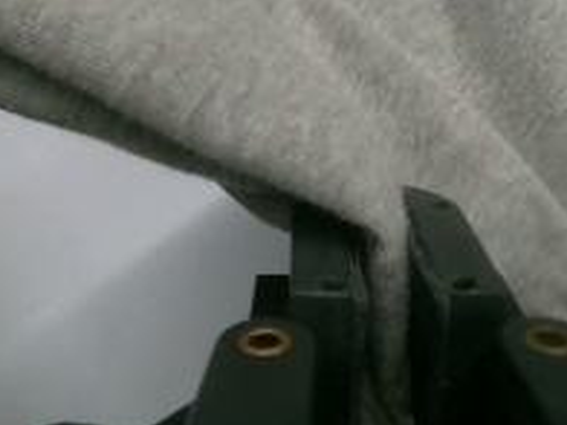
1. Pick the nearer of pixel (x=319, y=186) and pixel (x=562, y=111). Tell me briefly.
Pixel (x=319, y=186) is nearer the lens.
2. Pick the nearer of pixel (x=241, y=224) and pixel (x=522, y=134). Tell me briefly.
Pixel (x=522, y=134) is nearer the lens.
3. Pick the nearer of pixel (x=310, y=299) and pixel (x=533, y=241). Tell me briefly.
Pixel (x=310, y=299) is nearer the lens.
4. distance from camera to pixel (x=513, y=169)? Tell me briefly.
Estimated at 117 millimetres.
